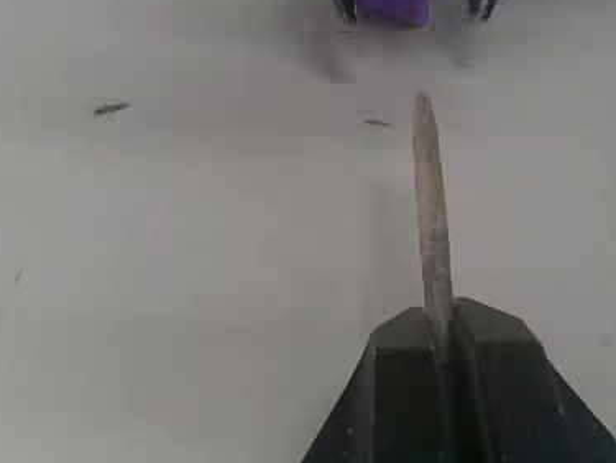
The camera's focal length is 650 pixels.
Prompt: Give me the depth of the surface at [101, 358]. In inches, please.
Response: Roughly 4.7 inches from the viewpoint.

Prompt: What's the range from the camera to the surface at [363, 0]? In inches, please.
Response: Depth: 6.4 inches.

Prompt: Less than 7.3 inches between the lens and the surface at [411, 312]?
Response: Yes.

